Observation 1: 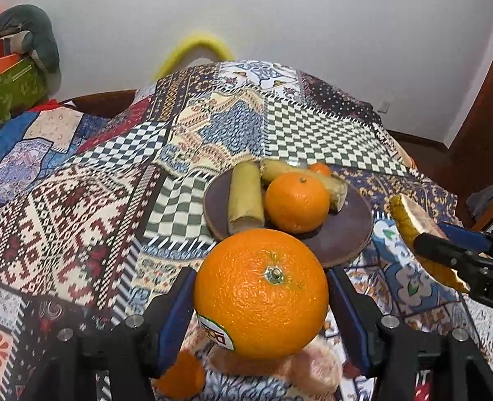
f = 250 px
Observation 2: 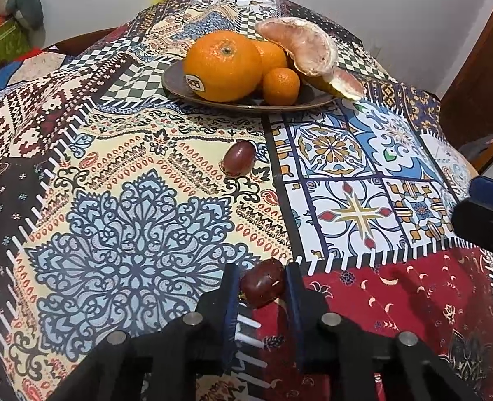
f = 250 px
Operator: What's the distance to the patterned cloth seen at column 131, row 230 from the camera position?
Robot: 139 mm
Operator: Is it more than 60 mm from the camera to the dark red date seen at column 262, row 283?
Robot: Yes
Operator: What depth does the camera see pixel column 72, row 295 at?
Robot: 103 mm
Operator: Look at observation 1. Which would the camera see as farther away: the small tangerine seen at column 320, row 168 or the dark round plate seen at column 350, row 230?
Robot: The small tangerine
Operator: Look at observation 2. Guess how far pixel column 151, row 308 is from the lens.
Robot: 110 mm
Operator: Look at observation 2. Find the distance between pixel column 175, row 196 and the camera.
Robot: 160 mm
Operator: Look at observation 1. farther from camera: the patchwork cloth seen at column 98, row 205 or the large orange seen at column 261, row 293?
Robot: The patchwork cloth
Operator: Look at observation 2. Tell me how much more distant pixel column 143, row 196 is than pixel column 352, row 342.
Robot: 91 mm
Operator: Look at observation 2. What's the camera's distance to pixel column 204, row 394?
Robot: 85 mm
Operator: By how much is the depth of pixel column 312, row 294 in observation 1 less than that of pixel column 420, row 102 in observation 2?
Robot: 206 mm
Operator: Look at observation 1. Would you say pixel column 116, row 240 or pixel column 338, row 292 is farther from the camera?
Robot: Pixel column 116, row 240
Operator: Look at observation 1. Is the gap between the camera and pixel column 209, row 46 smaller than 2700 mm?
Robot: Yes
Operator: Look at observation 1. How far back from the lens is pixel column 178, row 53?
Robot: 1147 mm
